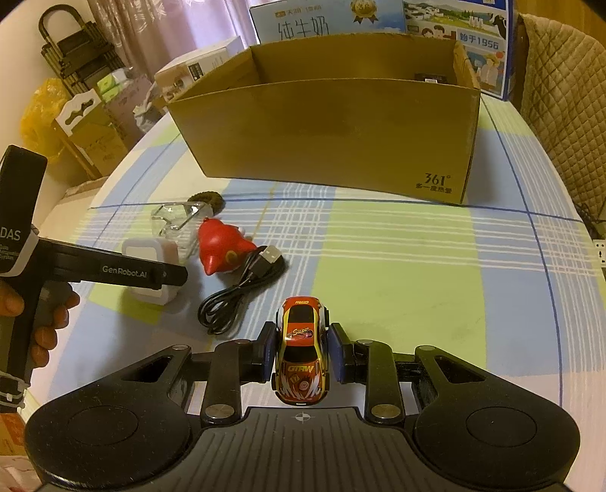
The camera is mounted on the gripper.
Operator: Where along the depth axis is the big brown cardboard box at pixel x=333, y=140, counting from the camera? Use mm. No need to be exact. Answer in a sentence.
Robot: The image puts the big brown cardboard box at pixel x=333, y=140 at a depth of 249 mm.
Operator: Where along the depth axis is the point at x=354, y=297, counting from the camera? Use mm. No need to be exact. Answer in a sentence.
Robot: The image puts the point at x=354, y=297 at a depth of 224 mm.
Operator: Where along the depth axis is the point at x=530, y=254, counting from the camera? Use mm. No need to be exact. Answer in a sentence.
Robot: The image puts the point at x=530, y=254 at a depth of 203 mm.
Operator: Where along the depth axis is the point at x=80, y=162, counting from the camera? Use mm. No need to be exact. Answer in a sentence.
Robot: The image puts the point at x=80, y=162 at a depth of 1044 mm.
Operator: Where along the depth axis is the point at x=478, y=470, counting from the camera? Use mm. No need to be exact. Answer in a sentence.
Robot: The image puts the point at x=478, y=470 at a depth of 34 mm.
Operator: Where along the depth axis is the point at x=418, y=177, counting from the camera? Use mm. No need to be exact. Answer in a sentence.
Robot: The image puts the point at x=418, y=177 at a depth of 248 mm.
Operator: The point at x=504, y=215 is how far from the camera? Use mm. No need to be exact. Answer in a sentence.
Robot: Relative to the camera, the point at x=504, y=215 sits at a depth of 234 mm.
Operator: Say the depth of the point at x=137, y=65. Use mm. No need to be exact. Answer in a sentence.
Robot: In this image, the depth of the point at x=137, y=65 is roughly 1264 mm.
